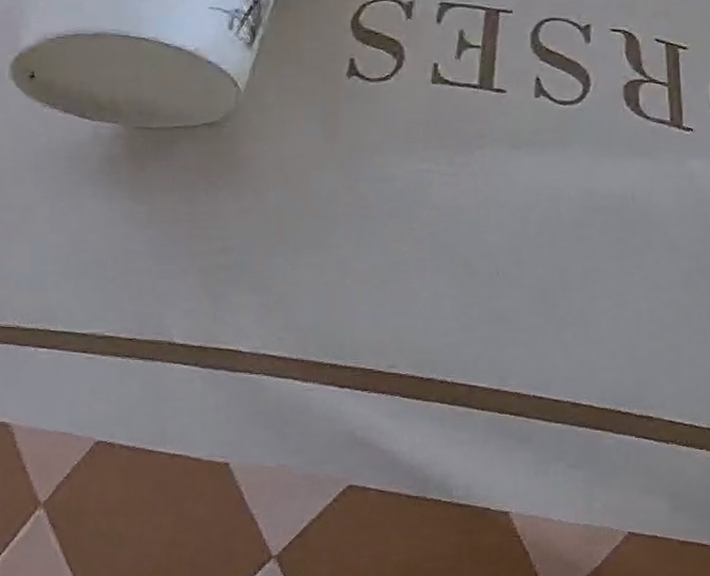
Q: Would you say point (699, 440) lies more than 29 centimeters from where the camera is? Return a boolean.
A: false
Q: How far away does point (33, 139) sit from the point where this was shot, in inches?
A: 6.7 inches
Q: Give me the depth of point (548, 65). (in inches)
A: 6.1 inches
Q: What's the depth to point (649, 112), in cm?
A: 14.9 centimeters
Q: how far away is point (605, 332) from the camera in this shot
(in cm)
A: 13.5 centimeters
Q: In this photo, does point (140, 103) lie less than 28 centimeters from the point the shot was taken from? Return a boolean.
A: true
